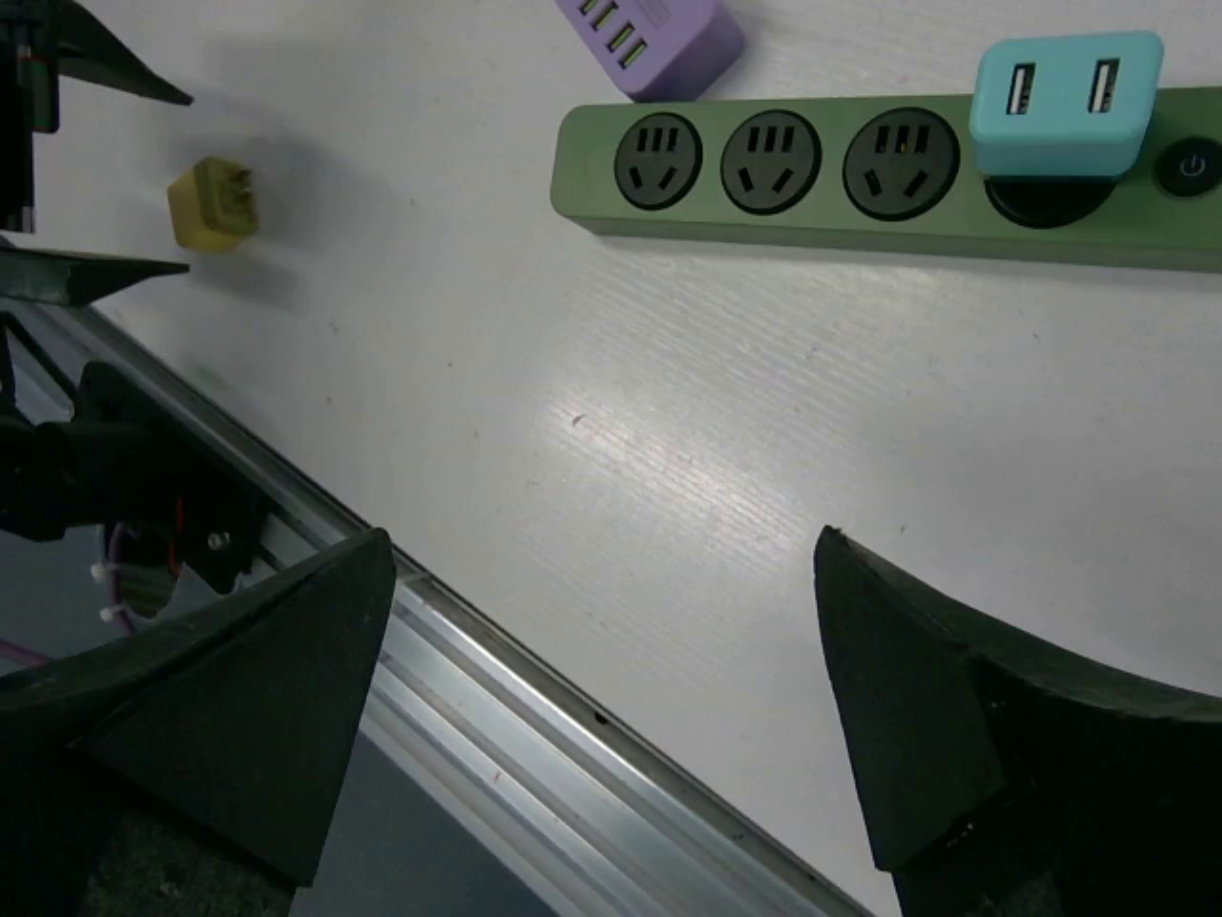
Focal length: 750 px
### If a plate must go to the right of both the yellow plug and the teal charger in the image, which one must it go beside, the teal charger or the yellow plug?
The teal charger

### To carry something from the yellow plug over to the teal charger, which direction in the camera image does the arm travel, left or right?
Right

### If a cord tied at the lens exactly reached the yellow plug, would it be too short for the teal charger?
No

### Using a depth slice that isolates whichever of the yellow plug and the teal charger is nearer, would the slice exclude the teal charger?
No

